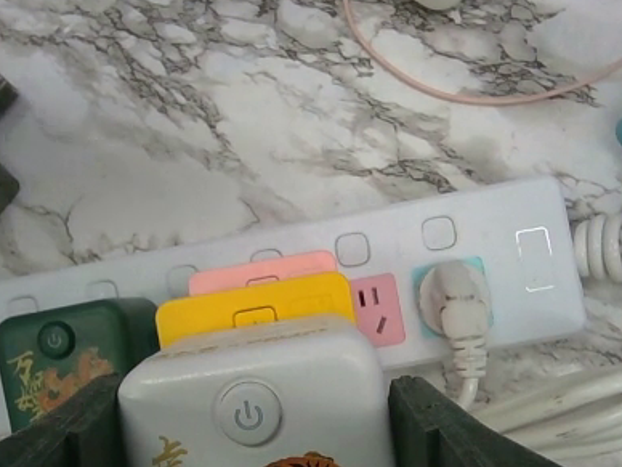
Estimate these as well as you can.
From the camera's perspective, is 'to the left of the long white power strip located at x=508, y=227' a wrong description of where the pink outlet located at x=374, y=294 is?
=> No
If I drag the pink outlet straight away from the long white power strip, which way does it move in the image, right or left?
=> Left
